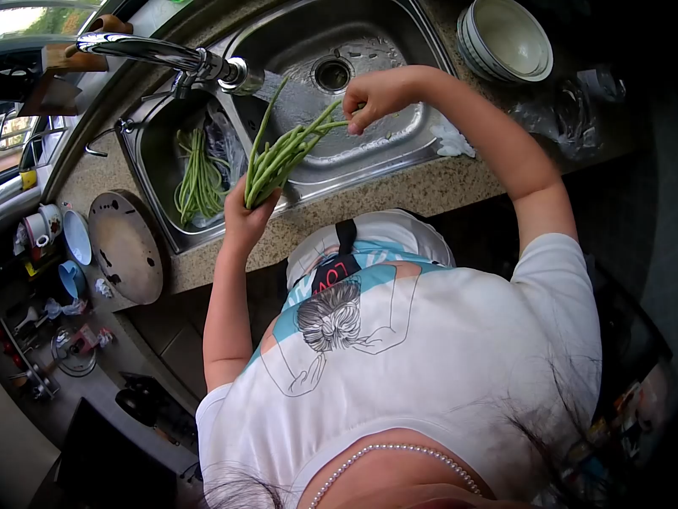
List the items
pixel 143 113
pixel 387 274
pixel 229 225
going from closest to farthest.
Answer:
pixel 387 274 < pixel 229 225 < pixel 143 113

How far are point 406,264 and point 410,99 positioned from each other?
0.18m

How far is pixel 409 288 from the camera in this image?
0.21 meters

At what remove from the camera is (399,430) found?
15.7 cm

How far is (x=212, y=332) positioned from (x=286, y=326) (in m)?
0.20

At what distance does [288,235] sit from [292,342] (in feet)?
1.15

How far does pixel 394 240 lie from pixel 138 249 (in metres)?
0.64

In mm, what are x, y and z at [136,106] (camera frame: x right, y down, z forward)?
(-510, -388, 440)

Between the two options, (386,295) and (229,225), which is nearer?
(386,295)

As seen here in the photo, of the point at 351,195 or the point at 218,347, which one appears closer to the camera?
the point at 218,347

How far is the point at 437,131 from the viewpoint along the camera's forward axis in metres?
0.44

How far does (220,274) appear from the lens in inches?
14.18

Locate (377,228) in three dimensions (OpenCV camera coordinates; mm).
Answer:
(58, -39, 394)

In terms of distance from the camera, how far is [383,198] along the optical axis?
0.49 metres

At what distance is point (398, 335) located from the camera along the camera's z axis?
0.20 metres

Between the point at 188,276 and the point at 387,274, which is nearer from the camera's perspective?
the point at 387,274

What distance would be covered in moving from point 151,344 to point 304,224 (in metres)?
1.05

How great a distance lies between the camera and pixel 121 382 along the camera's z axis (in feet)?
3.23

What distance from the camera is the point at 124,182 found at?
0.51m

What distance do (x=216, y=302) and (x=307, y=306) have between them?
7.66 inches

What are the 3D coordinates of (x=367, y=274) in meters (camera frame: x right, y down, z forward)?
(0.027, 0.018, 0.238)

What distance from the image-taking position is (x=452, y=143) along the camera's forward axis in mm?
424

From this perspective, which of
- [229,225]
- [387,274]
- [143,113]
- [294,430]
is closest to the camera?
[294,430]
